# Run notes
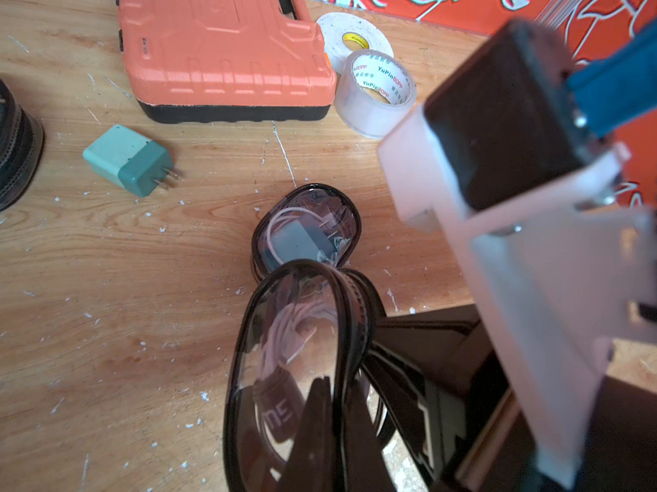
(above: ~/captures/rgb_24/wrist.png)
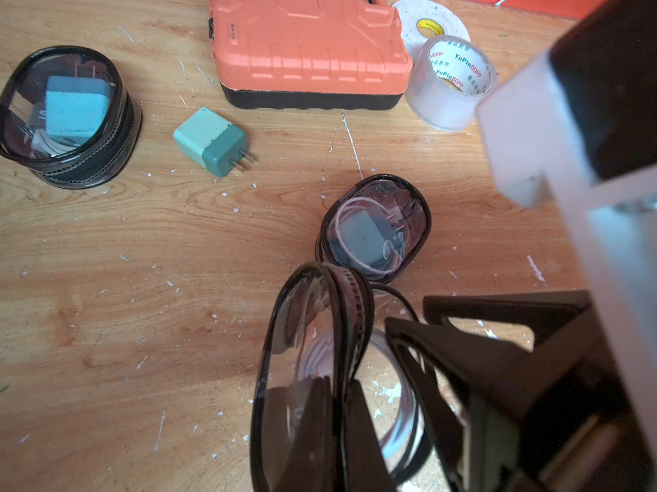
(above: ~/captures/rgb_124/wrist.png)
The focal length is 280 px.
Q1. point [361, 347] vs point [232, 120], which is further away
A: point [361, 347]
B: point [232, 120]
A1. B: point [232, 120]

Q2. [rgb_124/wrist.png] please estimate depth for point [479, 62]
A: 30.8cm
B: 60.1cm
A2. A: 30.8cm

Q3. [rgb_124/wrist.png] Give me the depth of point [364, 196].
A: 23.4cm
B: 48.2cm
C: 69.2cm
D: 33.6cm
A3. A: 23.4cm

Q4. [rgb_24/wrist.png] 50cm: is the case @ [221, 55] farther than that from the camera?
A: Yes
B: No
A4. B: No

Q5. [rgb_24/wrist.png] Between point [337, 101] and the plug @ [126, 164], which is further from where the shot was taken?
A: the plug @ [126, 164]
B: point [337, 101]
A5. B: point [337, 101]

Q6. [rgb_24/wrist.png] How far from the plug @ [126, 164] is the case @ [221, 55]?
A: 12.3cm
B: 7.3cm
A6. A: 12.3cm

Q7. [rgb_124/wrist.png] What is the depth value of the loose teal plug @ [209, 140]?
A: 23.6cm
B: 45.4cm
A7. A: 23.6cm

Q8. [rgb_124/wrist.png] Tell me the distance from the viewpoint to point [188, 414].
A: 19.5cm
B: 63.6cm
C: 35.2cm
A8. A: 19.5cm

